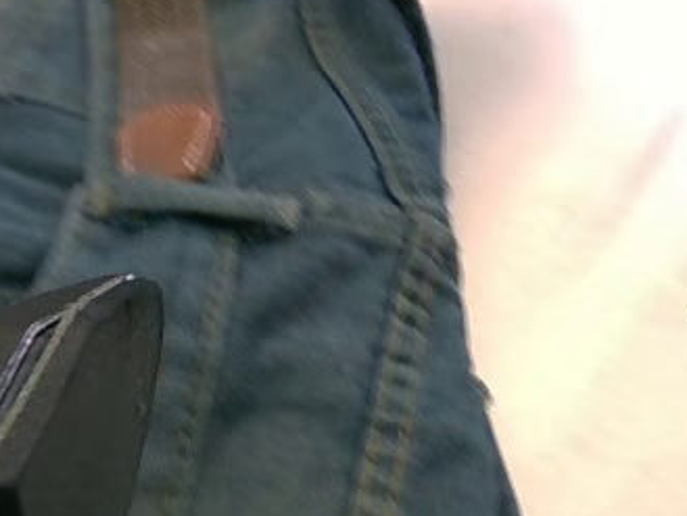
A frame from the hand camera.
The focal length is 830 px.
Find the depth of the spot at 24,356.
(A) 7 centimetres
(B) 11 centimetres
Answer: A
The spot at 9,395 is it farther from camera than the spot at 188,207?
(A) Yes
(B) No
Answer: B
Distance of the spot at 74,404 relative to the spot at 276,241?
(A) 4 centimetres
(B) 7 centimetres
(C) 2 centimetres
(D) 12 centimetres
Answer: D
